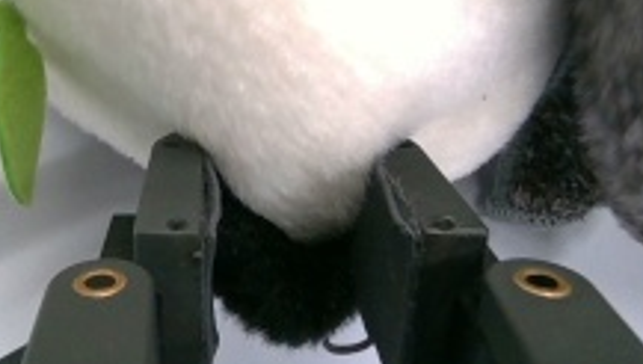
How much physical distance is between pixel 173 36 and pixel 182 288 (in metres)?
0.03

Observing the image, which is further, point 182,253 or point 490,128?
point 490,128

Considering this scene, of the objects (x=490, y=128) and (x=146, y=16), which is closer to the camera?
(x=146, y=16)

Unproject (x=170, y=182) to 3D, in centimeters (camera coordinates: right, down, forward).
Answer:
(-2.0, 0.0, 8.3)

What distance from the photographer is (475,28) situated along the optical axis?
0.09m

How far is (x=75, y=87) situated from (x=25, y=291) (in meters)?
0.06

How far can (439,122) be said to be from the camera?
98mm

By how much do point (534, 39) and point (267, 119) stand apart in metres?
0.05

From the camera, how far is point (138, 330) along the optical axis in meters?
0.06

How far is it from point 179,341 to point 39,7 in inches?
2.09

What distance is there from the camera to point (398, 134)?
0.308 feet

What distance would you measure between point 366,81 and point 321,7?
0.038 ft

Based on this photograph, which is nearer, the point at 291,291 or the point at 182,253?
the point at 182,253

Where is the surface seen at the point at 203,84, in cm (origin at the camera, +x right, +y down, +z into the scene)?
(-1.6, -1.3, 8.6)

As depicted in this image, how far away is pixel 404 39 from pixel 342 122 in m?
0.01

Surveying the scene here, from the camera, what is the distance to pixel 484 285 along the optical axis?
0.07 meters

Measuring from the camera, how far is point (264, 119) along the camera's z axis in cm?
8.7

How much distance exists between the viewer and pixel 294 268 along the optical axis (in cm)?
9.7

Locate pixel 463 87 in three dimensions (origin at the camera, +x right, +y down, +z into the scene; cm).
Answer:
(2.0, -1.4, 9.6)

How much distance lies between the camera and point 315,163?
0.296 feet

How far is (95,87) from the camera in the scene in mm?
98
